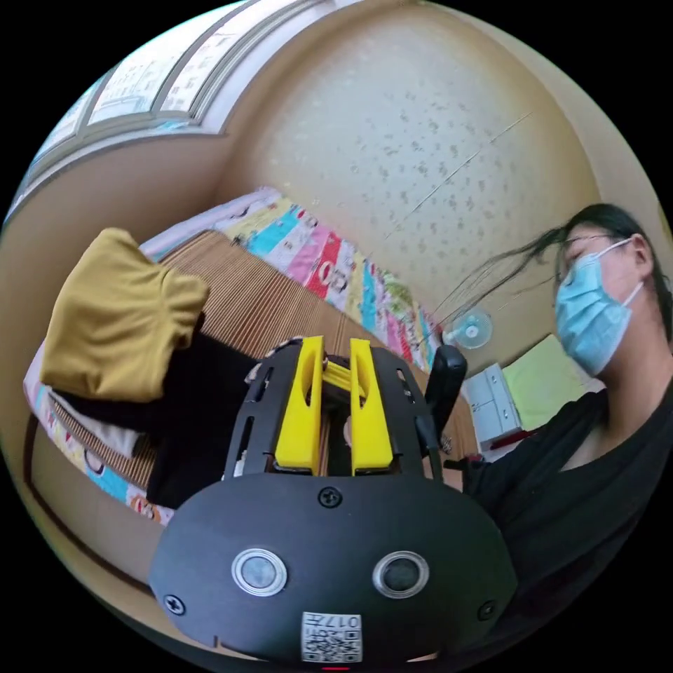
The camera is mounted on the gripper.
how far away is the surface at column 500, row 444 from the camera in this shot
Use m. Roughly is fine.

about 1.73 m

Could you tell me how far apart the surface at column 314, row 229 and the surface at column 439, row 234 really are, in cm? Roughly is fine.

about 91 cm

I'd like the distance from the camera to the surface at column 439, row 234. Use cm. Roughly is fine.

about 123 cm

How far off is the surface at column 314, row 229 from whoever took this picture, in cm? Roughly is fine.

about 119 cm

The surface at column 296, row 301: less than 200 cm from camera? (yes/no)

yes

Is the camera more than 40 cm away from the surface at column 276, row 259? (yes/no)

yes

